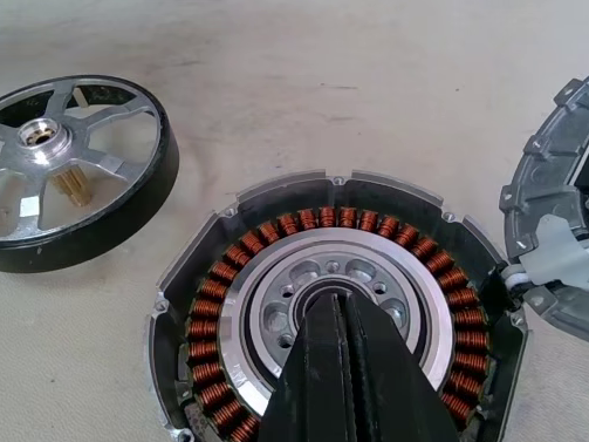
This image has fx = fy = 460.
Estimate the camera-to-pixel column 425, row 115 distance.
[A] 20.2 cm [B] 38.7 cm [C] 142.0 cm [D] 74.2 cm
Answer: [A]
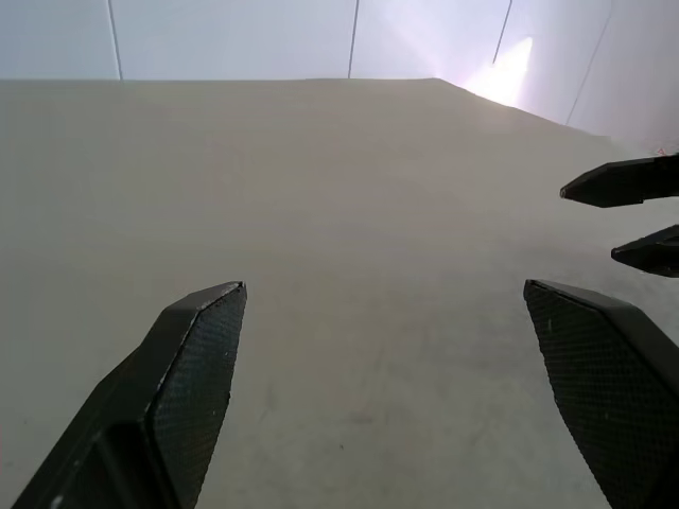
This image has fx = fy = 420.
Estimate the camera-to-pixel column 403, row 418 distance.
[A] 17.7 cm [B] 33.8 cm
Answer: [A]
